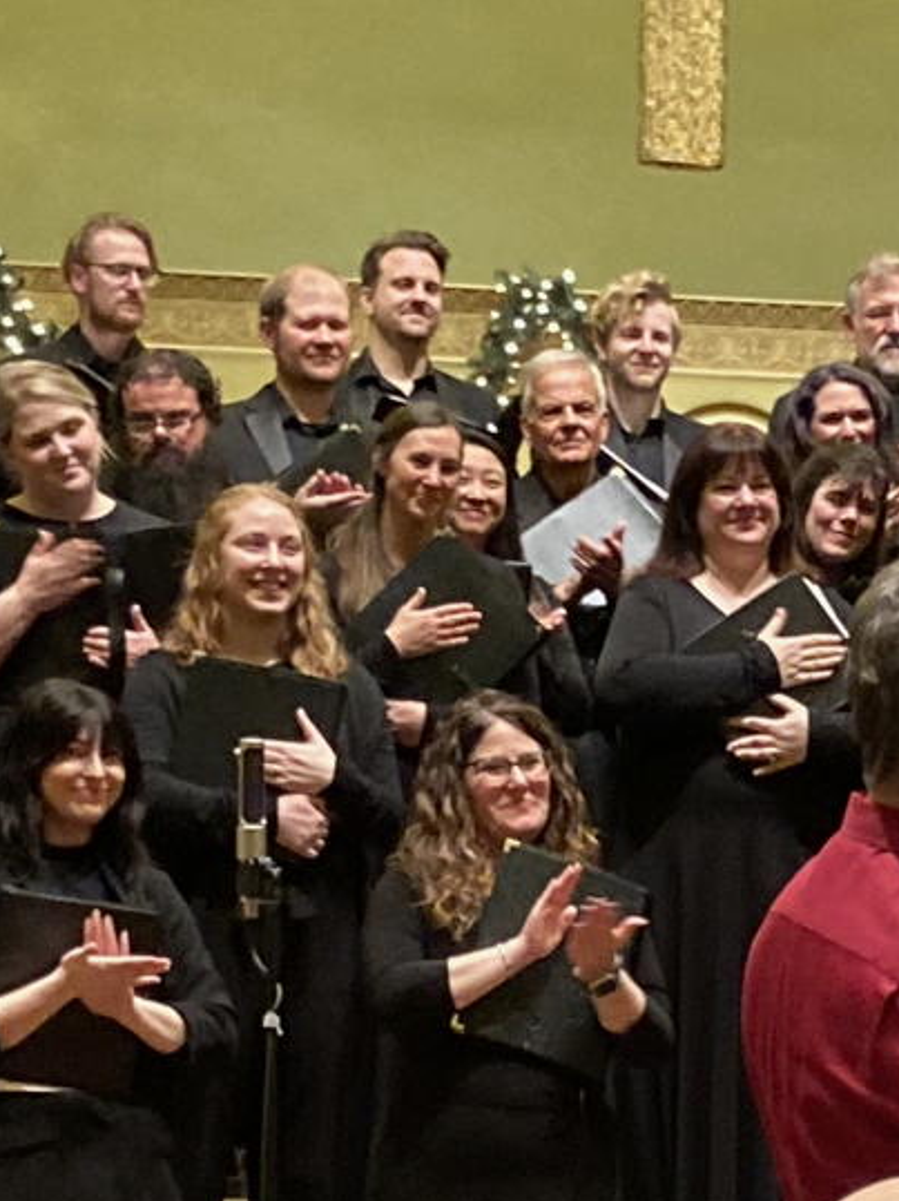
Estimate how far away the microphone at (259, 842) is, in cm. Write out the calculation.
Opposite edges: (258, 739), (258, 920)
Actual size across the view ≈ 28.8 cm
Size in pixels = 920 - 739 = 181 px
Focal length ≈ 3590 px
Depth = focal length × actual size / size in pixels = 3590 × 28.8 / 181 = 571.2 cm
